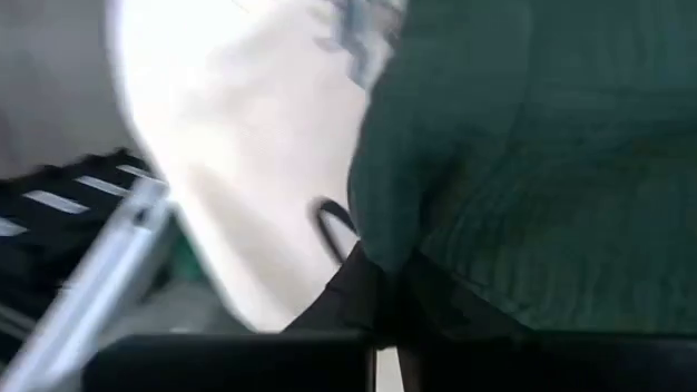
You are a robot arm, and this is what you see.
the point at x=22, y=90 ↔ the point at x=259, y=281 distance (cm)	175.1
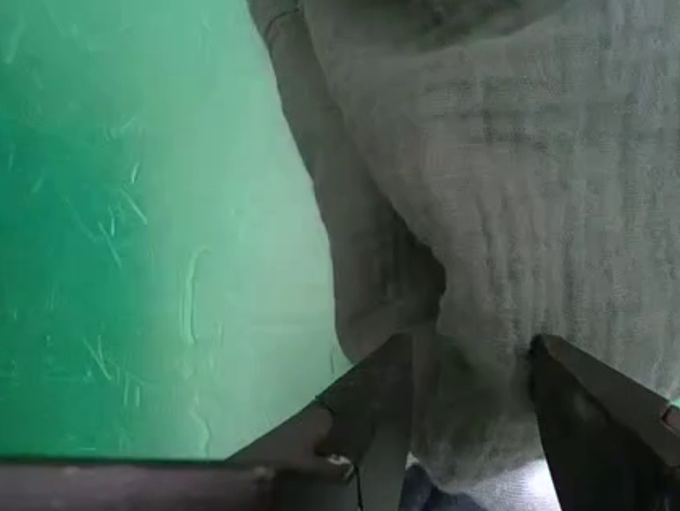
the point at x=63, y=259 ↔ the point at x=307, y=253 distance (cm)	9.2
